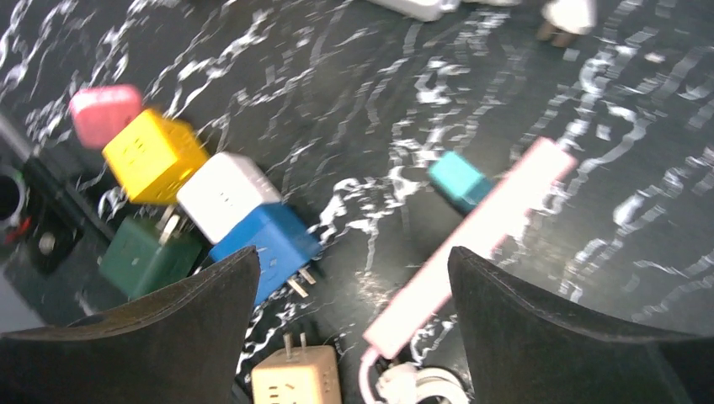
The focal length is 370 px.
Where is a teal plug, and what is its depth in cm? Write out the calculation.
Position in the image: (460, 181)
Edges: (439, 160), (479, 200)
Apparent span = √((479 − 439)² + (200 − 160)²) = 57 px
Real span ≈ 4.3 cm
Depth = focal length × real span / apparent span = 370 × 4.3 / 57 = 27.9 cm
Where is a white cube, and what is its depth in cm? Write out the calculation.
Position in the image: (229, 188)
Edges: (203, 166), (244, 217)
Apparent span = √((244 − 203)² + (217 − 166)²) = 65 px
Real span ≈ 5.6 cm
Depth = focal length × real span / apparent span = 370 × 5.6 / 65 = 31.9 cm
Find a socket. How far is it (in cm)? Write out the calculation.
Position in the image: (293, 378)
Edges: (253, 368), (336, 368)
Apparent span = 336 − 253 = 83 px
Real span ≈ 6.8 cm
Depth = focal length × real span / apparent span = 370 × 6.8 / 83 = 30.3 cm
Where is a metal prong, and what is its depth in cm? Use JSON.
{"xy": [301, 290], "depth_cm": 33.5}
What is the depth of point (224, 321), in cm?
10.9
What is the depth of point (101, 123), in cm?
34.6
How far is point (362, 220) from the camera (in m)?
0.331
